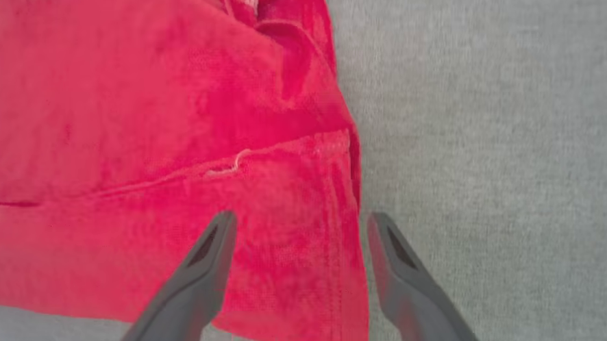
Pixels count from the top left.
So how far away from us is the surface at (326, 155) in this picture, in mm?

153 millimeters

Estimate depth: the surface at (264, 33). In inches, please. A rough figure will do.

6 inches

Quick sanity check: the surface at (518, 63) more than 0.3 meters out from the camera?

no

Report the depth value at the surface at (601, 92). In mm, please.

155 millimeters

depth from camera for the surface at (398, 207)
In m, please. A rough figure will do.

0.17 meters

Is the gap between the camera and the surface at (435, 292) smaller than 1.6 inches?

no

